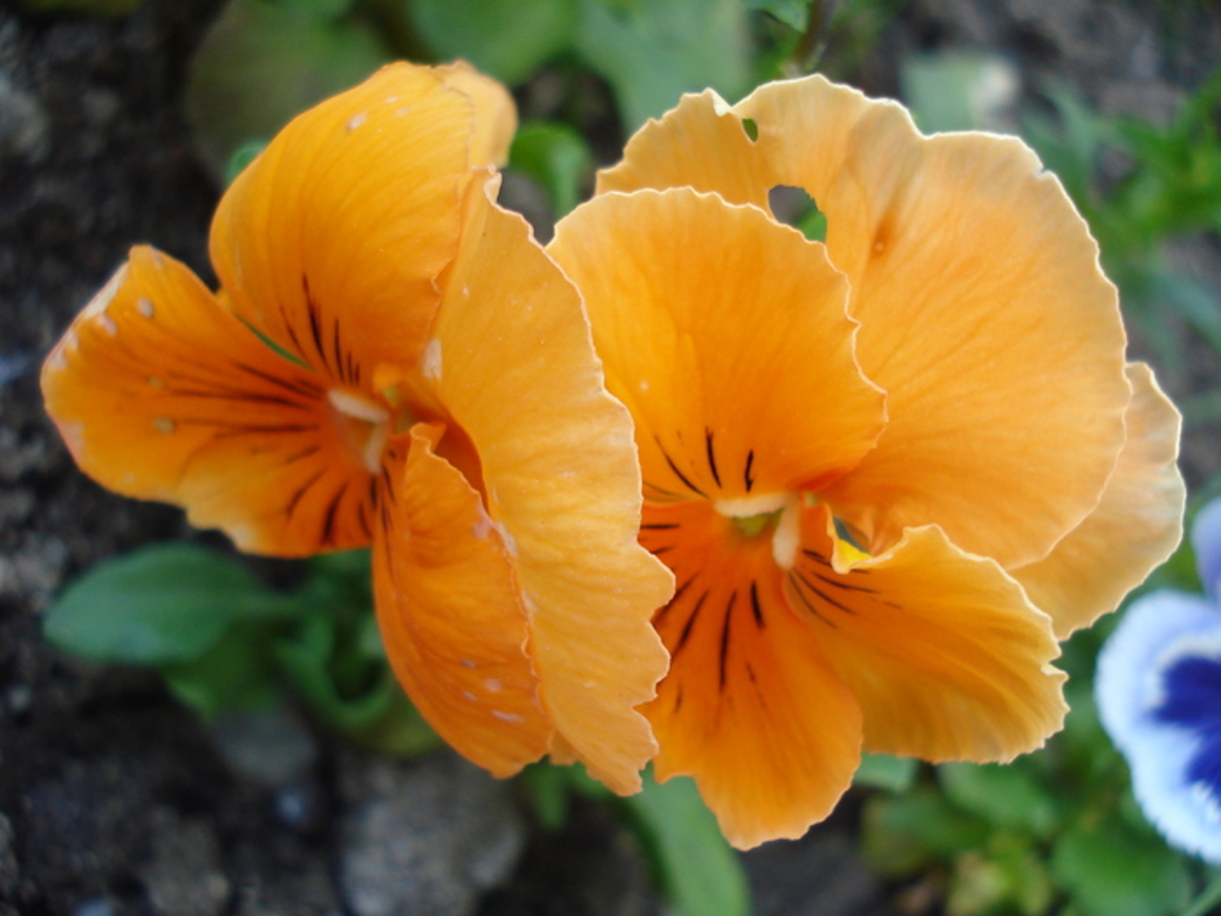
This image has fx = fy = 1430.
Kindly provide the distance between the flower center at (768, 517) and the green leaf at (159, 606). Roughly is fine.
8 centimetres
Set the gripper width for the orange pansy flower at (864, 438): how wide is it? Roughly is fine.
5 centimetres
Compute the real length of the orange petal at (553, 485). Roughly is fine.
4 centimetres
